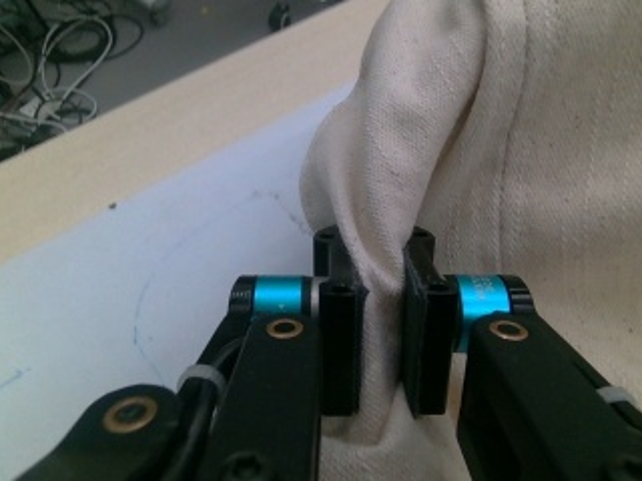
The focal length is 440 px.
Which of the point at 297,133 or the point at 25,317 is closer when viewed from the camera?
the point at 25,317

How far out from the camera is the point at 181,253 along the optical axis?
172mm

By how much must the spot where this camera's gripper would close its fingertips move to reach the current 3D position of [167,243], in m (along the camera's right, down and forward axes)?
(-0.073, -0.006, 0.061)

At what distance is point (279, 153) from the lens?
19.5 cm

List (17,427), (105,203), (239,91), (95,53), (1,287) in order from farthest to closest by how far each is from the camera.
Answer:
(95,53)
(239,91)
(105,203)
(1,287)
(17,427)

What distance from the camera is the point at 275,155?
0.20 meters

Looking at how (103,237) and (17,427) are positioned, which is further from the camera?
(103,237)

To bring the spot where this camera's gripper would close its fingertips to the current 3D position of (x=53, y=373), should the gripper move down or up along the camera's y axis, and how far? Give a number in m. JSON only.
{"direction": "down", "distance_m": 0.040}

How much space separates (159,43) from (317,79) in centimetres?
117.4

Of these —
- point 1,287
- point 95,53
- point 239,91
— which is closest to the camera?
point 1,287

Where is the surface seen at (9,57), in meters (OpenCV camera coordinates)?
(-0.829, -0.488, 1.158)

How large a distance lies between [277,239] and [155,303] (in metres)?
0.05

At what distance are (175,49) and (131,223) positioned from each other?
46.57 inches

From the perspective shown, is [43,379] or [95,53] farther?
[95,53]

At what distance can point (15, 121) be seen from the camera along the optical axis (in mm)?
1057

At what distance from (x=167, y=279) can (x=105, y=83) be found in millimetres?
1191

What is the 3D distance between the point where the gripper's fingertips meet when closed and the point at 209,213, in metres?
0.09

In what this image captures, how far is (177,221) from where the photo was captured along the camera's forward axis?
18.0cm

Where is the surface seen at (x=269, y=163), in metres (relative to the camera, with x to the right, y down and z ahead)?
(-0.023, -0.034, 0.193)

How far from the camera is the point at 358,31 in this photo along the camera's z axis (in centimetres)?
24.9

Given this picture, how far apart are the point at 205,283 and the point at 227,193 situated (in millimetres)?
42

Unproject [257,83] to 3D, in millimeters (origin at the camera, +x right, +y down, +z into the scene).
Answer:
(-34, -84, 233)

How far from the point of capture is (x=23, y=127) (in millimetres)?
1054

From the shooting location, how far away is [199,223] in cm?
17.9

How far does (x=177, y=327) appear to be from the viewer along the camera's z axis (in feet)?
0.52

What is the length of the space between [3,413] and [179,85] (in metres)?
0.17
